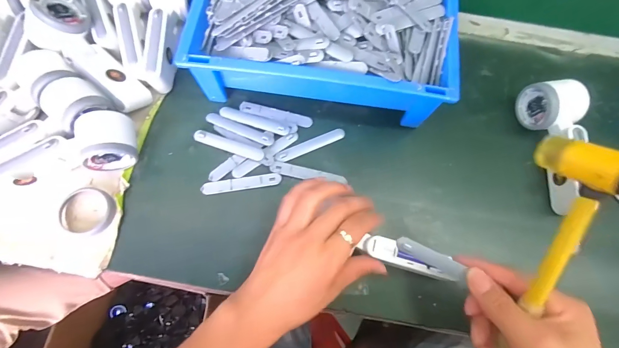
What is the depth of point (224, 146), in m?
0.387
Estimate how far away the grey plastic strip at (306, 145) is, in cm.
39.7
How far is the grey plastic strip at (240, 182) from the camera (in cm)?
37.5
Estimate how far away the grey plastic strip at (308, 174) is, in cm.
38.0
